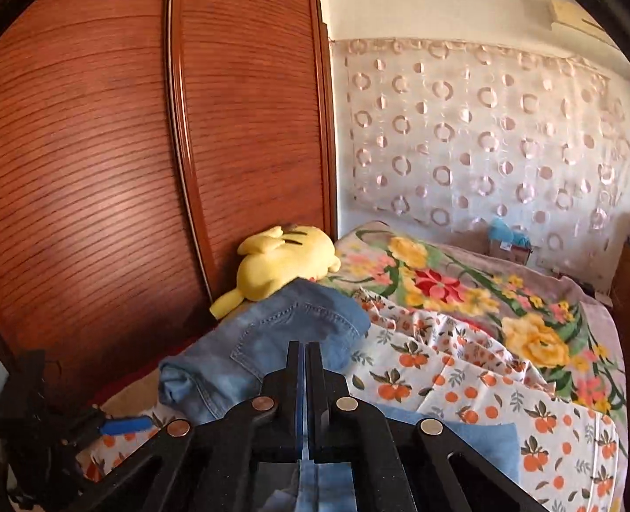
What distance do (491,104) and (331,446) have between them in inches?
76.25

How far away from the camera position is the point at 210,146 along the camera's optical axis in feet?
2.435

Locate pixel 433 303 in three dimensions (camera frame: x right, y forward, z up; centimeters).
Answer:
(39.4, 83.6, -15.1)

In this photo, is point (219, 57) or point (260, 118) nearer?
point (219, 57)

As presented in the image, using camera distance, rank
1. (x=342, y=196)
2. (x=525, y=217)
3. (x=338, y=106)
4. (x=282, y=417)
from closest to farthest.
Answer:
(x=282, y=417) → (x=525, y=217) → (x=338, y=106) → (x=342, y=196)

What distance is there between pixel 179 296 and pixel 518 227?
1.952m

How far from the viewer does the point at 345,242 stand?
46.24 inches

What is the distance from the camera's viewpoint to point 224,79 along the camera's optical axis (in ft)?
2.308

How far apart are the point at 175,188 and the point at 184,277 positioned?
0.283 metres

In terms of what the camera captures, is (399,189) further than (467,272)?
Yes

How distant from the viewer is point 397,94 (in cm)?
161.8

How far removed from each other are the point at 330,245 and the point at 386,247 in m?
0.300

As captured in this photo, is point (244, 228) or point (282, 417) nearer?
point (282, 417)

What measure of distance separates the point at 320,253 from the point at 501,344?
0.667 metres

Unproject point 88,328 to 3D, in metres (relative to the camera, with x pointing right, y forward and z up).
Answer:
(-0.630, 0.544, -0.183)

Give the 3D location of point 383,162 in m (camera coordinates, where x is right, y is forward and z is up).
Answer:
(0.505, 1.903, 0.695)

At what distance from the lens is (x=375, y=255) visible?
1.094 m

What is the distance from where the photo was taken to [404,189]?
1894mm

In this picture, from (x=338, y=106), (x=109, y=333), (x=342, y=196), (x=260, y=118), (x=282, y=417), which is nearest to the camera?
(x=282, y=417)

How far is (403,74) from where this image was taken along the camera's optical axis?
1520mm

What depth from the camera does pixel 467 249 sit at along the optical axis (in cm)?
175.1

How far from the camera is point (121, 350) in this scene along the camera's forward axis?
0.640 meters

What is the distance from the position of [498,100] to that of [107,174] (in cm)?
197.8
